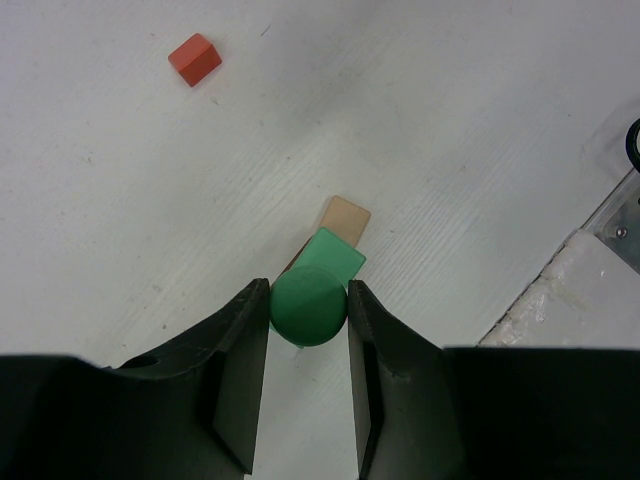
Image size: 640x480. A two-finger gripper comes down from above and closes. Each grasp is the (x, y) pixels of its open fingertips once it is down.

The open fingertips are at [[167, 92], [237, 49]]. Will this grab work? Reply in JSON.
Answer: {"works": true}

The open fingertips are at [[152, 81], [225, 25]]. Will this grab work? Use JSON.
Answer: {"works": true}

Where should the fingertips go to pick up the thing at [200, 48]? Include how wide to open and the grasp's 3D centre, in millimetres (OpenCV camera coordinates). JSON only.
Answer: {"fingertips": [[165, 80], [222, 36]], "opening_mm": 52, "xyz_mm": [-96, -134, 281]}

